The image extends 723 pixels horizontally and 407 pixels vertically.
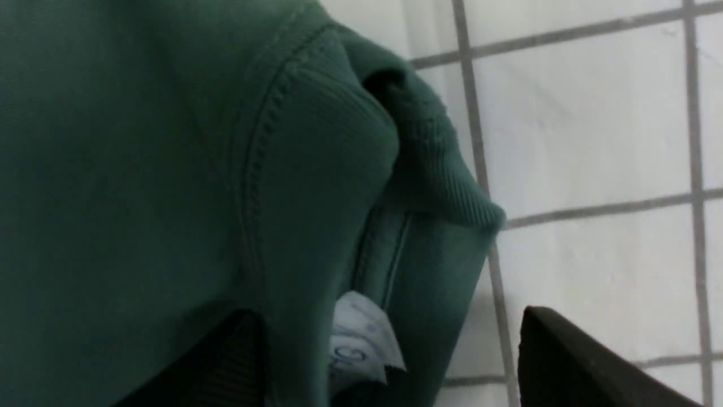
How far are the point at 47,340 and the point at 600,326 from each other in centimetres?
15.1

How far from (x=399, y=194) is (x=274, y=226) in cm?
3.5

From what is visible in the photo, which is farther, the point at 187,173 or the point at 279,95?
the point at 187,173

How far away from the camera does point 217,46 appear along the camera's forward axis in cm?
10.5

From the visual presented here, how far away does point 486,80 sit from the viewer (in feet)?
0.431

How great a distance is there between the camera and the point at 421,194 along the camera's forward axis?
0.126m

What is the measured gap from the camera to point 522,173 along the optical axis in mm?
136

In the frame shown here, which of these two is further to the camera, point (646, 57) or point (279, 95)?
point (646, 57)

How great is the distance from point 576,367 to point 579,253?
57mm

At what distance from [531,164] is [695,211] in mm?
43

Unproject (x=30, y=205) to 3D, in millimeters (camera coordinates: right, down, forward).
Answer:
(-87, -2, 131)

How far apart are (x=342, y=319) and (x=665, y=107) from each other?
9.6cm

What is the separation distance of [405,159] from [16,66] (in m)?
0.096

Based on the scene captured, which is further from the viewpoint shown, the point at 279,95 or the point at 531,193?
the point at 531,193

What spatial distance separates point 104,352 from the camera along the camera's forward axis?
0.140 m

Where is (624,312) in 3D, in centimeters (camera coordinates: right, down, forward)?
(6.9, 2.7, 14.0)

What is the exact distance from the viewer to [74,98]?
0.125 m

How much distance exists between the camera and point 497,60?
5.11 inches

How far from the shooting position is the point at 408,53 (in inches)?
5.19

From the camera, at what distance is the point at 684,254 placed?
13.6 centimetres

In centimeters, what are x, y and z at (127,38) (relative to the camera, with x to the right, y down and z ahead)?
(-5.7, -4.1, 12.0)
